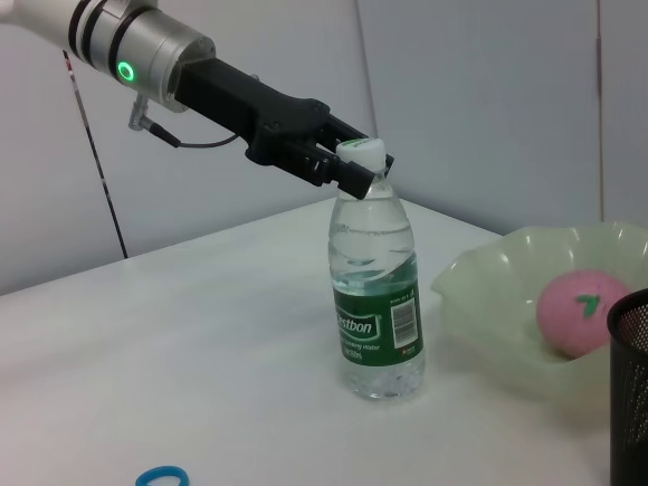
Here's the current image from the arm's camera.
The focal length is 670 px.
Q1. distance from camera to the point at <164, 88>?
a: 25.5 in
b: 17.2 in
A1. b

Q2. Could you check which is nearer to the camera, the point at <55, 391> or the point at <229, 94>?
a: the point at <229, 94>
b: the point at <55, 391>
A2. a

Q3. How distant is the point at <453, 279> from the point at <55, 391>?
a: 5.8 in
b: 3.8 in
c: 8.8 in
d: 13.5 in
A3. d

